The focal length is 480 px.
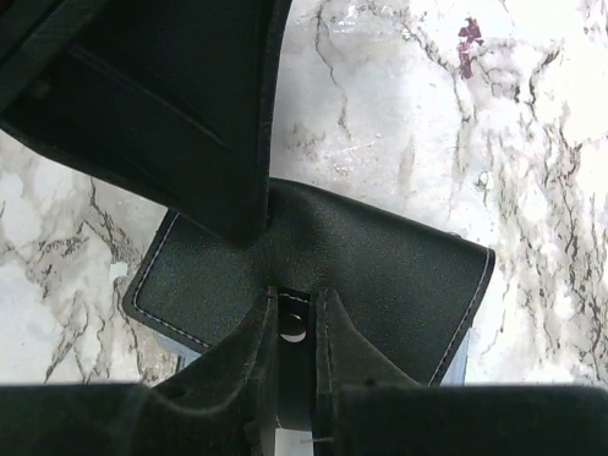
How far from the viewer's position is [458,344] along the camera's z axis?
0.153 metres

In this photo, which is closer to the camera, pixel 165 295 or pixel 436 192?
pixel 165 295

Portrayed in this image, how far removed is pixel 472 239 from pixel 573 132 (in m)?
0.061

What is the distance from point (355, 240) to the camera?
155mm

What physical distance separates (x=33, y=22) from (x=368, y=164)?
12.7 centimetres

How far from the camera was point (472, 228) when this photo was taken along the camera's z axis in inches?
7.38

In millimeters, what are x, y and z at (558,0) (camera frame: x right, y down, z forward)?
(106, -95, 195)

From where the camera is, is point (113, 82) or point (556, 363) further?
point (556, 363)

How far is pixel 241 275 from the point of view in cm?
15.4

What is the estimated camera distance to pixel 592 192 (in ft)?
0.623

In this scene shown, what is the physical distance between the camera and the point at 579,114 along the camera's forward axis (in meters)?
0.192

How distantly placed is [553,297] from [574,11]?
0.391 ft

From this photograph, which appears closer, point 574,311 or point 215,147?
point 215,147

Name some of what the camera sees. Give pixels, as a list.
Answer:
- credit cards [463,361]

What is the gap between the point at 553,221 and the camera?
0.619 ft

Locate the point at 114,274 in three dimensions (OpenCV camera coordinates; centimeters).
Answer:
(-7.1, 1.8, 18.3)

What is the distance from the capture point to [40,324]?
0.181m

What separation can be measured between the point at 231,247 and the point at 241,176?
3.0 cm
